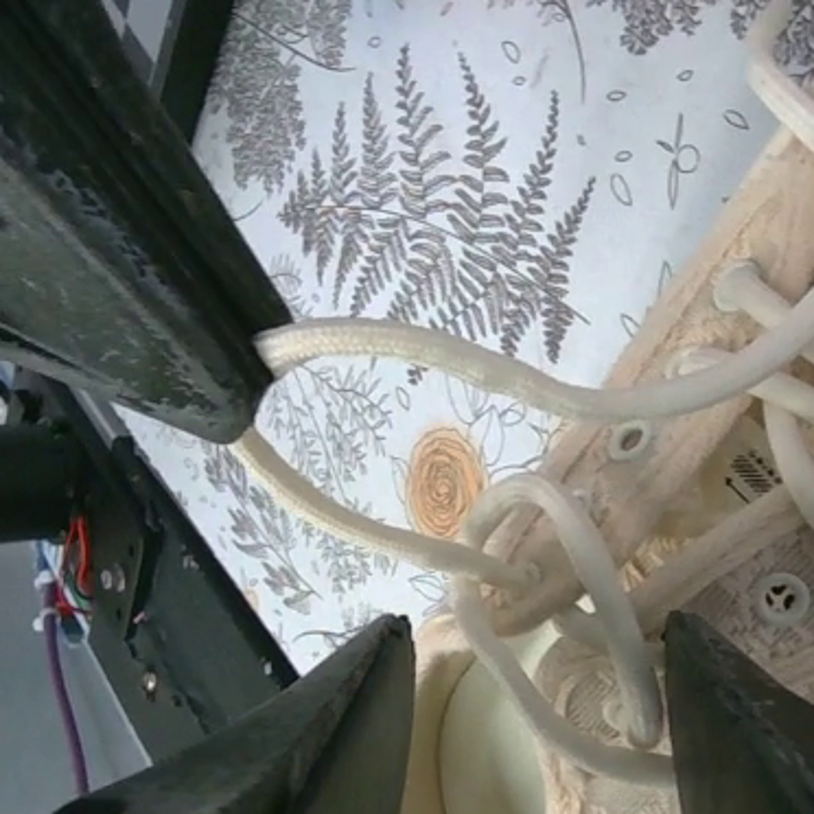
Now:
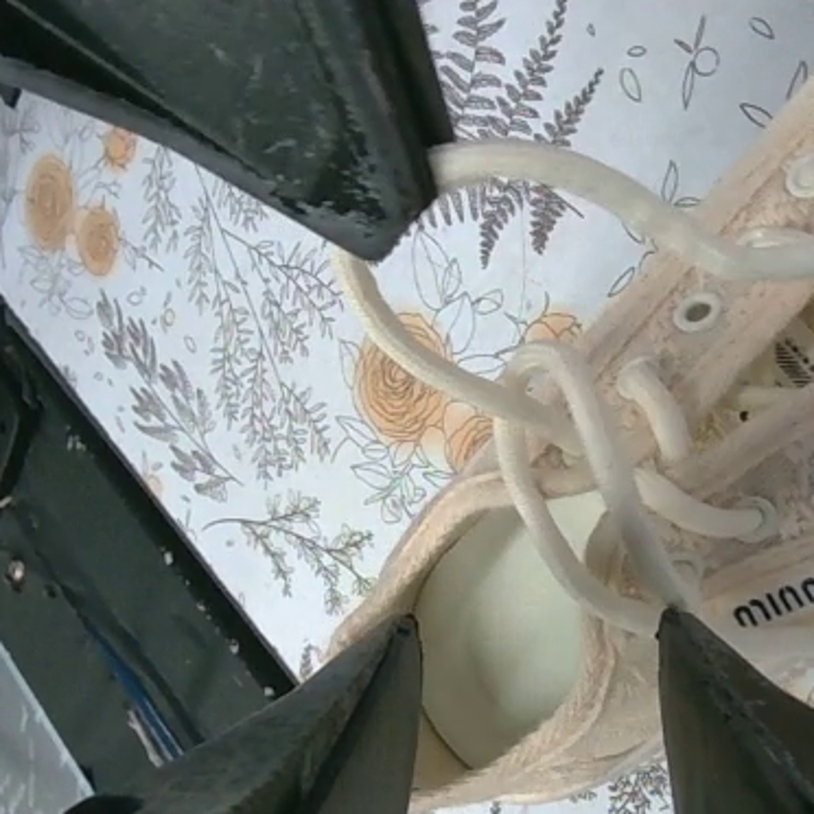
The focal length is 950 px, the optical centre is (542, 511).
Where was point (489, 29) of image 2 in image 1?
[493, 150]
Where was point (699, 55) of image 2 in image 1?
[680, 153]
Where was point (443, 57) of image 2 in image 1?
[455, 181]
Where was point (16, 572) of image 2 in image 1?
[149, 682]
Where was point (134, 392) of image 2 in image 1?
[232, 513]
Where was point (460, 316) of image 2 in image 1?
[490, 428]
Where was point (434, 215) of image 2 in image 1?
[461, 332]
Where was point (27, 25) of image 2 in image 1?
out of view
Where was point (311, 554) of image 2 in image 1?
hidden
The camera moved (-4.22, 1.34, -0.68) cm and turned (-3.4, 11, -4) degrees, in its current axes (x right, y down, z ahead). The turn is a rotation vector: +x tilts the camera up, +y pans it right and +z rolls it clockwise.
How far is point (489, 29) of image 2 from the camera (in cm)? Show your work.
Match in image 1: (493, 150)
Lens distortion: small
Without the rotation = (493, 150) rotated by (3.4, -11, 4) degrees = (332, 64)
Parallax in x = 332 - 489 = -157 px
Pixels from centre = 332 - 542 = -210 px
Depth = (focal length * move right - pixels from centre * move ahead) / parallax = (950 * (-4.22) - (-210) * (-0.68)) / (-157) = (-4009 - 142.8) / (-157) = -4151.8 / (-157) = 26.4 cm
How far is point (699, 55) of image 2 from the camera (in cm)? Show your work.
Match in image 1: (680, 153)
Lens distortion: small
Without the rotation = (680, 153) rotated by (3.4, -11, 4) degrees = (525, 96)
Parallax in x = 525 - 699 = -174 px
Pixels from centre = 525 - 542 = -17 px
Depth = (focal length * move right - pixels from centre * move ahead) / parallax = (950 * (-4.22) - (-17) * (-0.68)) / (-174) = (-4009 - 11.56) / (-174) = -4020.56 / (-174) = 23.1 cm
